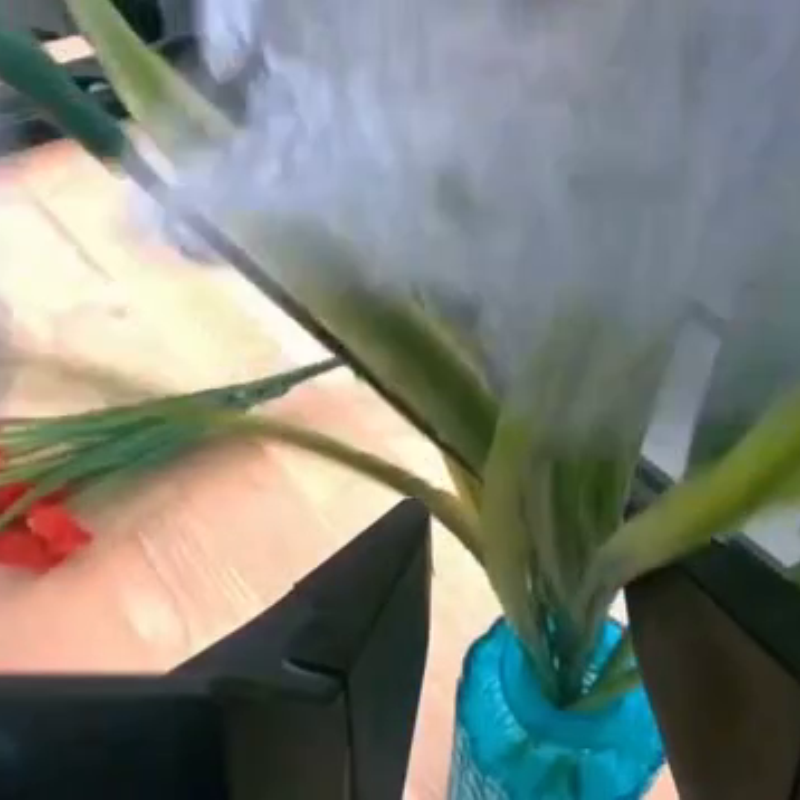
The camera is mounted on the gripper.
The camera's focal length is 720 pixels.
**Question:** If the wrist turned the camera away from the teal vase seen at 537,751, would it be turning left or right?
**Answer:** Left

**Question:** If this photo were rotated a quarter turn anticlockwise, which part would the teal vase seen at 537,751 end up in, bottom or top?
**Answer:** Top

